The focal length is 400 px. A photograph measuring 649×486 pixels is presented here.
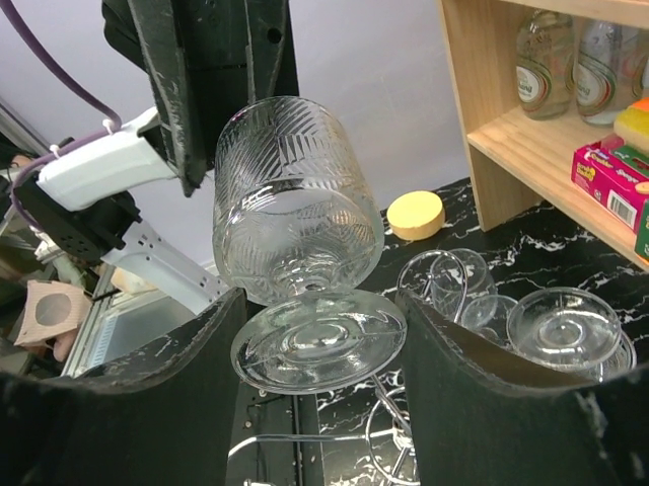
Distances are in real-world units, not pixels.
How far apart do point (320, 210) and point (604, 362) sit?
179 mm

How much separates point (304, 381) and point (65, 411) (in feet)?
0.302

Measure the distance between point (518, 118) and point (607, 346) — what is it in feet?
1.449

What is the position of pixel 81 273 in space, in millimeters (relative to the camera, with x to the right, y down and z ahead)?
(-1446, 156, 2305)

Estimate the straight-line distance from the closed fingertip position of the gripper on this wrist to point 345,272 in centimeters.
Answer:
1.5

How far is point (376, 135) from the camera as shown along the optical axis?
79.9 cm

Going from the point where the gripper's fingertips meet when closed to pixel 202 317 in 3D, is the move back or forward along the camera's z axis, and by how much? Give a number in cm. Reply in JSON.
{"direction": "back", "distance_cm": 3.9}

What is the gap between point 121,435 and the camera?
5.6 centimetres

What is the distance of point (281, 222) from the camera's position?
0.465 ft

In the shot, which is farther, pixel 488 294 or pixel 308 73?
pixel 308 73

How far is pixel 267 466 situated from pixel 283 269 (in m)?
0.544

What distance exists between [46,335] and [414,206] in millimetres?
2246

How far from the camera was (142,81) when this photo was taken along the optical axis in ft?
2.257

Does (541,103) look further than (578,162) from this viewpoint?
Yes

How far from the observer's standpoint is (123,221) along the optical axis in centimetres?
51.6

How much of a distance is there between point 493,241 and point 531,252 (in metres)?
0.067

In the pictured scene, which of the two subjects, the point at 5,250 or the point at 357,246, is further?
the point at 5,250

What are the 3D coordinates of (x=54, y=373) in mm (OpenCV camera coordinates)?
(-1456, 669, 2083)

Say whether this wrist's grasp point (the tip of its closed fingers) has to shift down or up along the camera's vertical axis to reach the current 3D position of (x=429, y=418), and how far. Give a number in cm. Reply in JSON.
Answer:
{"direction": "down", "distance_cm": 2.3}

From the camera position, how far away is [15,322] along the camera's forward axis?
2.415m

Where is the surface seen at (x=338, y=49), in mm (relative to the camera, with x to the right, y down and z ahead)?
(17, -342, 682)

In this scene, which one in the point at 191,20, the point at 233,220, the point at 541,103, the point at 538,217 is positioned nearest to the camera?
the point at 233,220

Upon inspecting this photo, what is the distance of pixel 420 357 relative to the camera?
0.106 m

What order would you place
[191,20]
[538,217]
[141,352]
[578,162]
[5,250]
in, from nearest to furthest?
[141,352], [191,20], [578,162], [538,217], [5,250]

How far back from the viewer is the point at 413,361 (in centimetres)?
11.5

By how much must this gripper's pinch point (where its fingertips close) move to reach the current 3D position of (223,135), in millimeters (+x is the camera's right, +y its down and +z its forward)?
(-46, -70, 29)

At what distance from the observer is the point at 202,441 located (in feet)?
0.288
